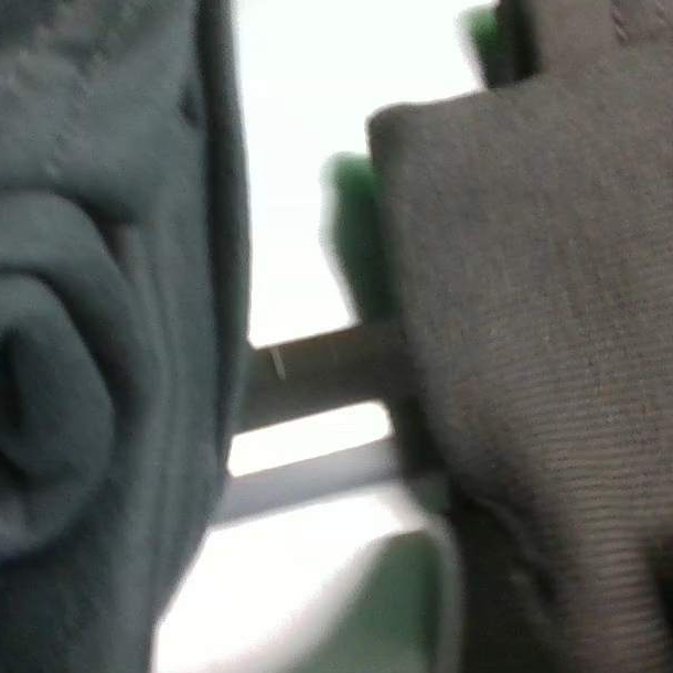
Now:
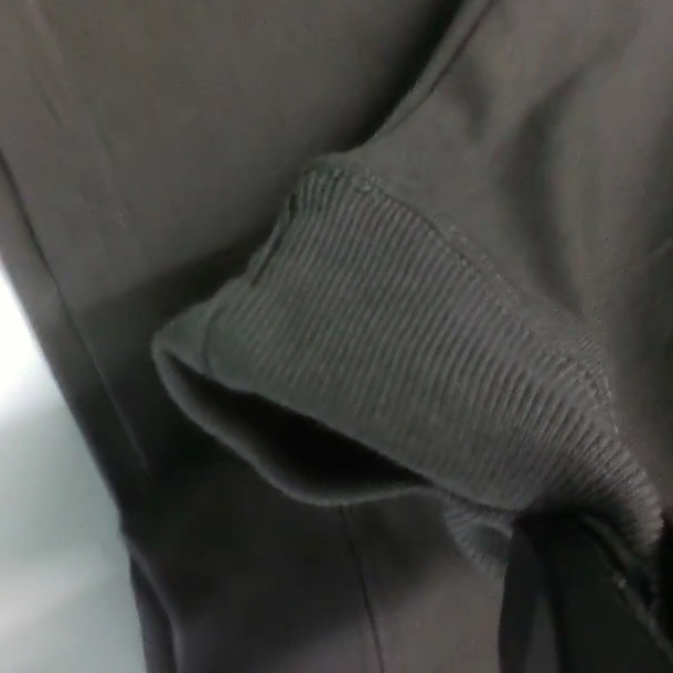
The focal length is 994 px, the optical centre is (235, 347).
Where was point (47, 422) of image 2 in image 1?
out of view
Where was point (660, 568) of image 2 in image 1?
on the gripper
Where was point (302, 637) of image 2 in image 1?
out of view
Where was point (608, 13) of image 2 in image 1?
out of view
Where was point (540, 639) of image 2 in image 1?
on the gripper
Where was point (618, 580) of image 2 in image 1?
on the gripper
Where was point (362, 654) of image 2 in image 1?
out of view
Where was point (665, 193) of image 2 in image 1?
out of view
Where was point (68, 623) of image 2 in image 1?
out of view
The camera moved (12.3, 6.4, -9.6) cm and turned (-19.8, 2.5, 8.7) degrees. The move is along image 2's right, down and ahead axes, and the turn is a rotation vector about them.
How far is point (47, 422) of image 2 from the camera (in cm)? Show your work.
In image 1: out of view, so can't triangulate
Estimated depth ≈ 23.2 cm
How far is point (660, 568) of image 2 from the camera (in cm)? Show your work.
In image 1: it moves with the camera, so can't triangulate
Estimated depth ≈ 10.6 cm
